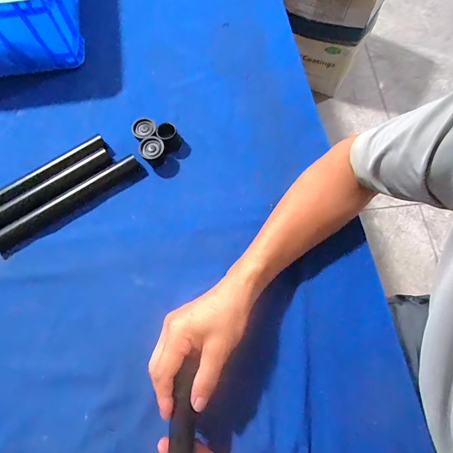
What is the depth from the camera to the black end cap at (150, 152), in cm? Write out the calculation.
Edges: (152, 136), (152, 166)
Actual size parallel to the image plane ≈ 4.4 cm
Size in the image = 166 − 136 = 30 px
Focal length ≈ 300 px
Depth = focal length × actual size / size in the image = 300 × 4.4 / 30 = 44.0 cm
